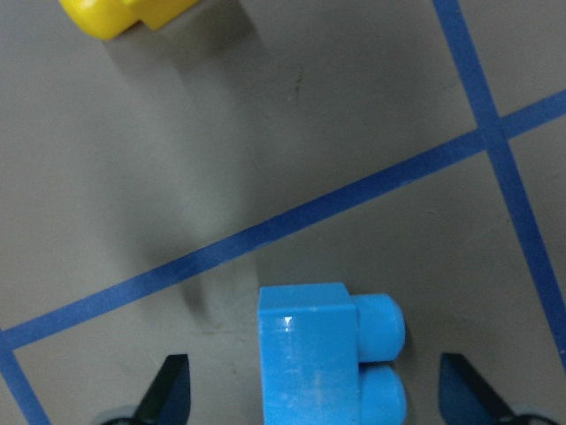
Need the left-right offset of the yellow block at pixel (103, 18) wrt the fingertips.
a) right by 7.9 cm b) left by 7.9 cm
b)
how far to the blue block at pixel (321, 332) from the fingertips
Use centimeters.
1.5 cm
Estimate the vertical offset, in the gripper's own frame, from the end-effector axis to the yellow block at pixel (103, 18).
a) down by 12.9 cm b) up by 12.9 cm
b)
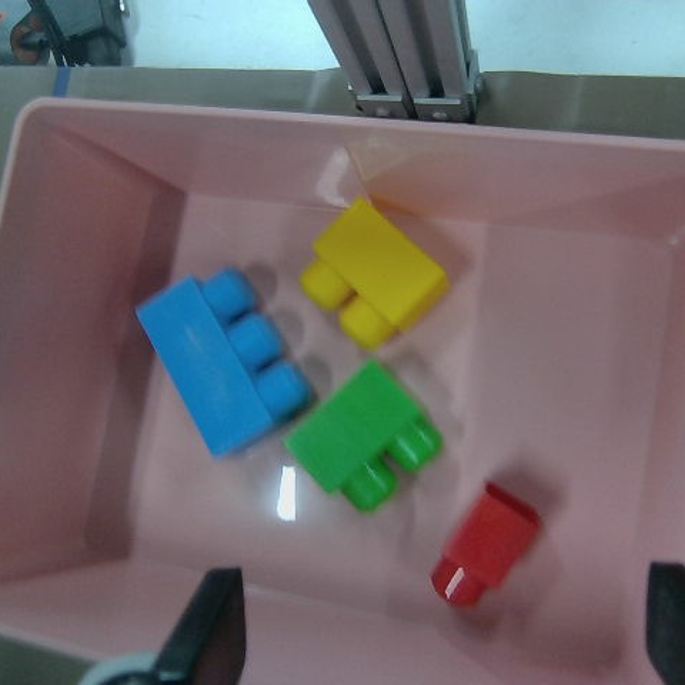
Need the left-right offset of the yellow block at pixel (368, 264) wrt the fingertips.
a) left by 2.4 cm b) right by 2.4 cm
a)
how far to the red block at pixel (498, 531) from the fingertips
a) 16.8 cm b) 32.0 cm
a)
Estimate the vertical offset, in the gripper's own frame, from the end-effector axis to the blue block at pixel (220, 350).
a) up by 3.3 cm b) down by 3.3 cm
a)
